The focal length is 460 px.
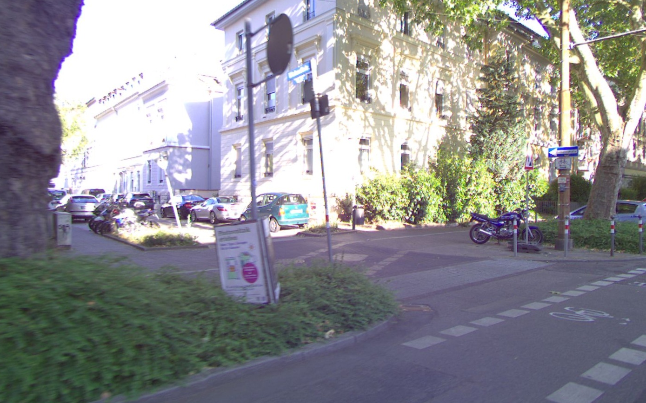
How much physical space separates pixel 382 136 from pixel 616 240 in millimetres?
12363

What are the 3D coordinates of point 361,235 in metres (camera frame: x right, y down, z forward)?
(1.34, 1.14, 16.28)

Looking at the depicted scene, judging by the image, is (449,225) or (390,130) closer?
(449,225)

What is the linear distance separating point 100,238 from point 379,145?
1413 cm

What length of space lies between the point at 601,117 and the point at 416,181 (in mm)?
6989

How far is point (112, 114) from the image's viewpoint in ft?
175

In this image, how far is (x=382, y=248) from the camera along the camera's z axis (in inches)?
512

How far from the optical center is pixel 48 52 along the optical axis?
13.5 ft

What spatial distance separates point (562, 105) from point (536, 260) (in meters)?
33.9

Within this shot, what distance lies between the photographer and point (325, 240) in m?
14.7

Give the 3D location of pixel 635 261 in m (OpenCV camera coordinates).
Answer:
(7.45, 1.37, 11.29)

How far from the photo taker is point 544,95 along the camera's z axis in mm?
37226

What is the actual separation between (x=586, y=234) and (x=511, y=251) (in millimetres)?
3275

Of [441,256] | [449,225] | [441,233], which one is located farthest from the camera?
[449,225]

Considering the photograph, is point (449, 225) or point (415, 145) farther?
point (415, 145)

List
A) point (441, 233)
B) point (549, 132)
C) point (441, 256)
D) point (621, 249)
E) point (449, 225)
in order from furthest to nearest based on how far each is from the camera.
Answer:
point (549, 132) > point (449, 225) > point (441, 233) > point (621, 249) > point (441, 256)

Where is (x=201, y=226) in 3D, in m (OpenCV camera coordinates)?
(-5.58, 1.12, 21.03)

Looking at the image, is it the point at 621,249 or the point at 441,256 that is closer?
the point at 441,256

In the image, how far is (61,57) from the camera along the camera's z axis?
433 centimetres

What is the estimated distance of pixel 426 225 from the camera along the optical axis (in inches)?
807

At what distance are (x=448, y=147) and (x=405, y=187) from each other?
6.79m

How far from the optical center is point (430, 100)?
2688 centimetres

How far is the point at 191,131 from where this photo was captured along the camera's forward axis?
132 feet
